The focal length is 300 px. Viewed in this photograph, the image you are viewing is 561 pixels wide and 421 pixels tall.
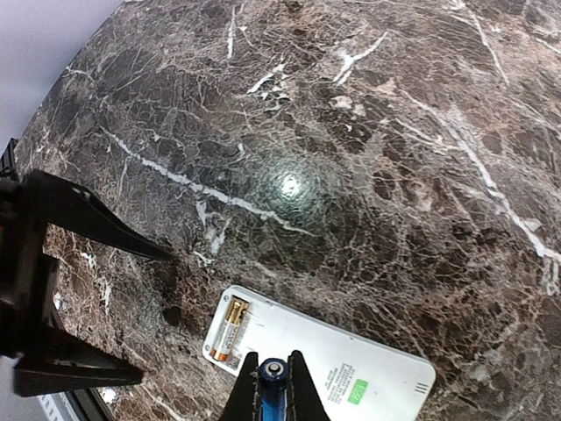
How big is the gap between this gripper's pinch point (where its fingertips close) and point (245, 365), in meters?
0.02

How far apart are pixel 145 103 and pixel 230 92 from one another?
0.10 metres

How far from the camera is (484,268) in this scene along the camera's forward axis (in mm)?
145

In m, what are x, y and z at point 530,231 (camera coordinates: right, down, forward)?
(0.160, 0.013, 0.138)

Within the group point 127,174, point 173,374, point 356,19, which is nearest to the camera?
point 173,374

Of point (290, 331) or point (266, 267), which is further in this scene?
point (266, 267)

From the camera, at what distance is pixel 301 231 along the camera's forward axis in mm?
191

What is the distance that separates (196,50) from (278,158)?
16.9cm

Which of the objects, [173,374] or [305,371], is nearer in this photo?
[305,371]

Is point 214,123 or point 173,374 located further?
point 214,123

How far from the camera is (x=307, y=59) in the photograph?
0.23 m

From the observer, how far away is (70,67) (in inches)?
16.02

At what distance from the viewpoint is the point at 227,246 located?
206 millimetres

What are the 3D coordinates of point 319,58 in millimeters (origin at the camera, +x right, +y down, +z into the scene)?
(39, -125, 222)

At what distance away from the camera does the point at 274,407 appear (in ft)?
0.27

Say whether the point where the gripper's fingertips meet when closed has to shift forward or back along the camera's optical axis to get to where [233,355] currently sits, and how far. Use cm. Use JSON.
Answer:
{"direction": "forward", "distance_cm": 7.8}

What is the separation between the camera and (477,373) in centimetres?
13.0

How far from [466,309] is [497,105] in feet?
0.46

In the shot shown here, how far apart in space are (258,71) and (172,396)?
0.27 metres

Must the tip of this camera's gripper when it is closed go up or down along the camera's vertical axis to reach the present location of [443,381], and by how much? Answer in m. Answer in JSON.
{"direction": "down", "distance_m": 0.047}

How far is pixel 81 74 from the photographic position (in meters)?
0.37

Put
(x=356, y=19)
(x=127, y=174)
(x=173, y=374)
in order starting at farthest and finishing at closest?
(x=127, y=174), (x=356, y=19), (x=173, y=374)

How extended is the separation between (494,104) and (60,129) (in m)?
0.50

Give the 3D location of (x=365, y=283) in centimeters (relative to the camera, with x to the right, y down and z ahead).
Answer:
(5.5, 4.3, 16.9)

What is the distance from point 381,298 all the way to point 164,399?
17.8 centimetres

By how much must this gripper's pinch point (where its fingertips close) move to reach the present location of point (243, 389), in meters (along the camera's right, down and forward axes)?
(-0.008, -0.005, -0.024)

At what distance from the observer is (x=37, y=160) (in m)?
0.36
